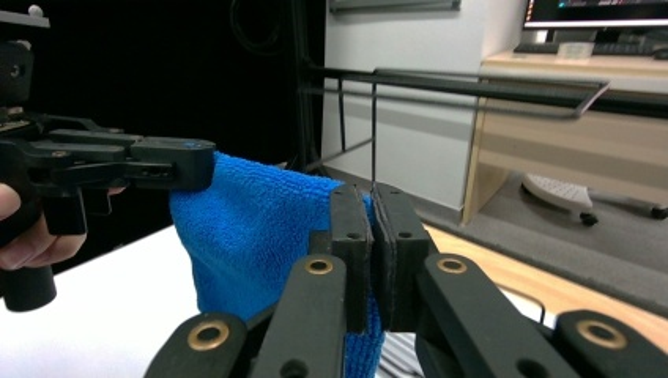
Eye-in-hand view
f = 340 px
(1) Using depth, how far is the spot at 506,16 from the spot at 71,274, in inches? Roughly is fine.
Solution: My estimate is 62 in.
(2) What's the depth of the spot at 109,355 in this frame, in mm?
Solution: Around 361 mm.
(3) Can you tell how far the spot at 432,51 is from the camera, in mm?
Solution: It's roughly 1359 mm from the lens.
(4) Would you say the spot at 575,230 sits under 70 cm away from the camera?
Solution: Nope
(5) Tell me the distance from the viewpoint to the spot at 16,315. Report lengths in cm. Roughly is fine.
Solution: Around 41 cm.
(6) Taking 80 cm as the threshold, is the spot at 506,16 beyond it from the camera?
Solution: Yep
